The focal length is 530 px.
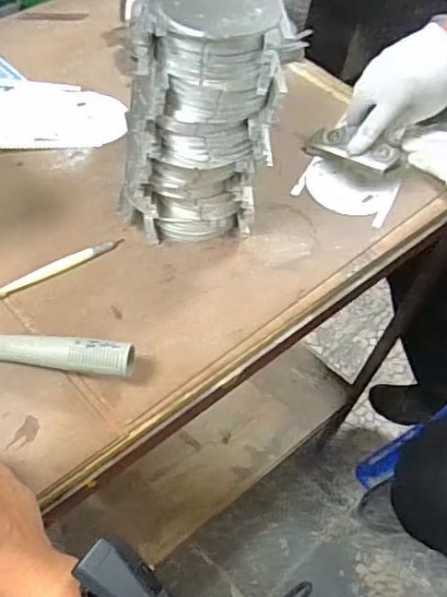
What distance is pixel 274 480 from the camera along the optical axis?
1190 mm

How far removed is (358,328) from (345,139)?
2.998 feet

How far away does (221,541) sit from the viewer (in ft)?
3.56

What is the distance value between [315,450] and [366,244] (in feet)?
2.52

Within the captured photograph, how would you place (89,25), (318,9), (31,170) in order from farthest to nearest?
(318,9) > (89,25) > (31,170)

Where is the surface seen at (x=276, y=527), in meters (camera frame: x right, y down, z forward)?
(0.120, 0.505, 1.121)

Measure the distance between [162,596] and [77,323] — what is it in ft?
0.88

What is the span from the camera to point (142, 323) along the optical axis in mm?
501

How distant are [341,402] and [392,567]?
391 mm

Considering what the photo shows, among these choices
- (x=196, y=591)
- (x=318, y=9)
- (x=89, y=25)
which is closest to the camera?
(x=89, y=25)

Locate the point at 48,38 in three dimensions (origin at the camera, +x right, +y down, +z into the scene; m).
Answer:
(-0.248, -0.354, 0.797)

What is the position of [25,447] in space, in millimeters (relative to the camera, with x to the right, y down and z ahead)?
(-159, 119, 399)

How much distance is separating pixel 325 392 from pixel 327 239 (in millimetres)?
542

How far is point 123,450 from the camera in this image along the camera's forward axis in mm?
423

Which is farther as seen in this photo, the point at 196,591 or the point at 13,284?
the point at 196,591

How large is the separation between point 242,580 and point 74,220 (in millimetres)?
842

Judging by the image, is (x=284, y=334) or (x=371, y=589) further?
(x=371, y=589)

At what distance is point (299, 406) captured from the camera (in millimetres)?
1055

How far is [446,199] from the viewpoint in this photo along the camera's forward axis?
0.67 m

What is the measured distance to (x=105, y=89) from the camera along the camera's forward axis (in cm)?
73.4

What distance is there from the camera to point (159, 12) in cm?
45.7

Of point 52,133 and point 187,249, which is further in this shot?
point 52,133

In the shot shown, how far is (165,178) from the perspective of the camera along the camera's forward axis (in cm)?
52.3
